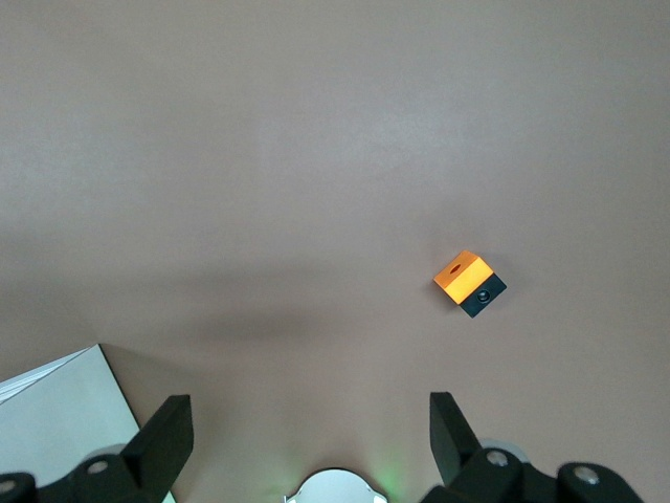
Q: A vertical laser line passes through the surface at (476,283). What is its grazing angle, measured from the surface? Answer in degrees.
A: 89
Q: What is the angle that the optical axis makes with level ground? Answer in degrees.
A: 81
